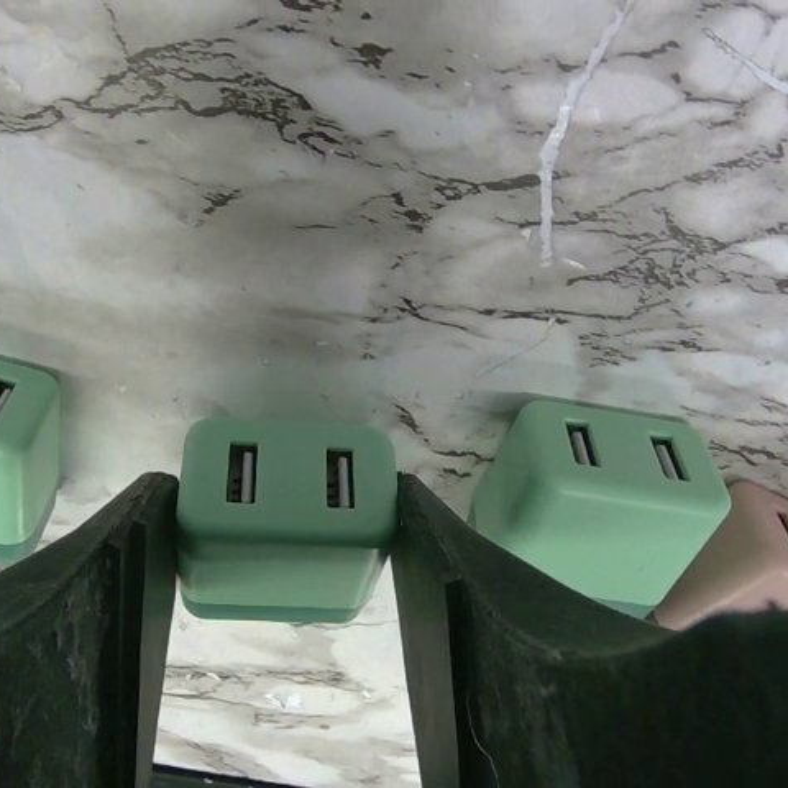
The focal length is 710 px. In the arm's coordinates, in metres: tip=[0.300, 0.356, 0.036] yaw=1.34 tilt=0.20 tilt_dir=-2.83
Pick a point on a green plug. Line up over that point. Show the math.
Green plug: pixel (286, 501)
Spot straight below the gripper: (284, 488)
Offset right in the picture ≈ 0.003 m
Offset up in the picture ≈ 0.011 m
Picture right, in the arm's axes = (cos(yaw), sin(yaw)) = (cos(1.34), sin(1.34)) = (0.229, 0.973)
Picture up, in the arm's axes = (-sin(yaw), cos(yaw)) = (-0.973, 0.229)
Move = offset right × picture right + offset up × picture up = 0.003 × (0.229, 0.973) + 0.011 × (-0.973, 0.229) = (-0.010, 0.005) m
New position = tip + move = (0.300, 0.356) + (-0.010, 0.005) = (0.290, 0.361) m
Distance to move = √((-0.010)² + 0.005²) = 0.011 m
Lined up to begin with (within 0.02 m)? 0.011 < 0.02, so yes
